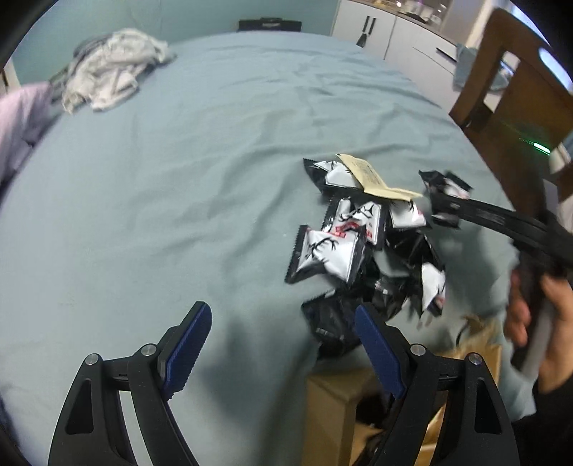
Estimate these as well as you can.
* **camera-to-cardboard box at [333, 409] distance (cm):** 9.9
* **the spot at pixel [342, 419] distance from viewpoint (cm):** 8.6
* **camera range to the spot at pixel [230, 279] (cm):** 18.0
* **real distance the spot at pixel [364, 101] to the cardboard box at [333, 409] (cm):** 43.9
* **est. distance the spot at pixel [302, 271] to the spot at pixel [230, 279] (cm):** 6.1
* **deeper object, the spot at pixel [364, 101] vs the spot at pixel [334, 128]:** spot at pixel [364, 101]
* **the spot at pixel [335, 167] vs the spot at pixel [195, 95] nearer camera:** spot at pixel [335, 167]
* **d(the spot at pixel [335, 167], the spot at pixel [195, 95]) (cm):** 26.8
